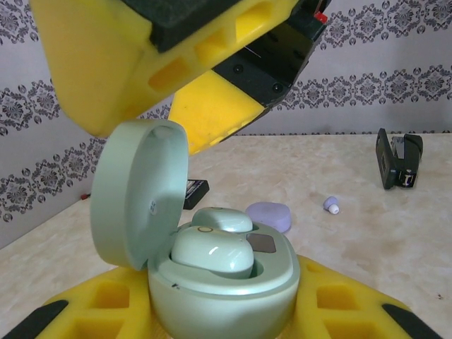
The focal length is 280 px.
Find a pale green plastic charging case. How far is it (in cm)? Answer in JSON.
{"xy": [219, 289], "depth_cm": 5.6}
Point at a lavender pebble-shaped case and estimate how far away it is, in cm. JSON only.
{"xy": [270, 215], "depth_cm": 34.9}
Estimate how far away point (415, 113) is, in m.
0.587
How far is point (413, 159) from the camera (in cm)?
39.3
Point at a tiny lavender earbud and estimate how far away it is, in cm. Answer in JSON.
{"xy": [331, 205], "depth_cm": 36.4}
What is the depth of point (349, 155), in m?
0.505
